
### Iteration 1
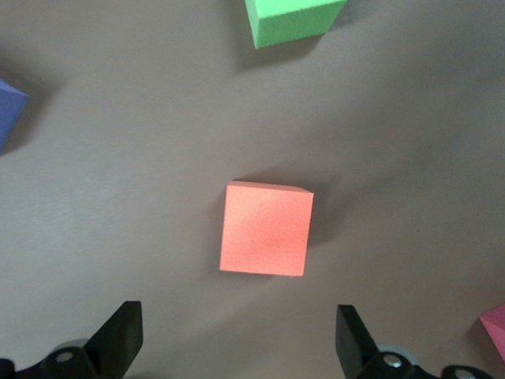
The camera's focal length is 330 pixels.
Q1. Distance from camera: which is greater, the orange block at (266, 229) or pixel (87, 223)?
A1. pixel (87, 223)

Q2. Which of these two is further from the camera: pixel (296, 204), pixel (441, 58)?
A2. pixel (441, 58)

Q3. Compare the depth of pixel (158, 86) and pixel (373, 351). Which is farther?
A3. pixel (158, 86)


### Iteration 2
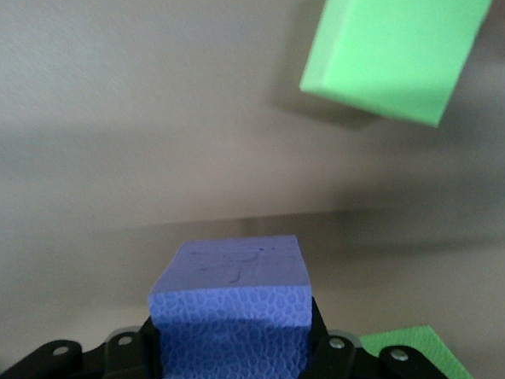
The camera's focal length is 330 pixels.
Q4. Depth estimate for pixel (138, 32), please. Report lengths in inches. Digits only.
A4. 7.6

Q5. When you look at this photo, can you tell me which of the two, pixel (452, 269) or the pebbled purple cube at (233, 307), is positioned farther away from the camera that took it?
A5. pixel (452, 269)

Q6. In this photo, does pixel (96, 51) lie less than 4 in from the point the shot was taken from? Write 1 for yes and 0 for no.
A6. 0

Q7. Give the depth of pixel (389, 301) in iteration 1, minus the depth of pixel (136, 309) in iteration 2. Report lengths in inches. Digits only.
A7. 1.9

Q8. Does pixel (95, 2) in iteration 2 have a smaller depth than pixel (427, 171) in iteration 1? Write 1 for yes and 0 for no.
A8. 1

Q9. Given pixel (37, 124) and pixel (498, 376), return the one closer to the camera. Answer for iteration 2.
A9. pixel (37, 124)

